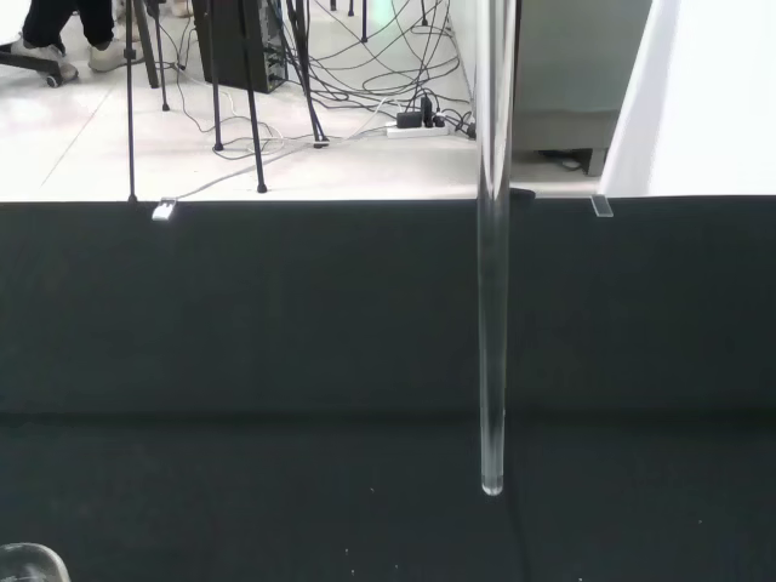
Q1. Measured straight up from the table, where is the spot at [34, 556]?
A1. 3.5in

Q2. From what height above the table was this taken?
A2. 17.3in

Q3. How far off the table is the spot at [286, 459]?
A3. 0.0in

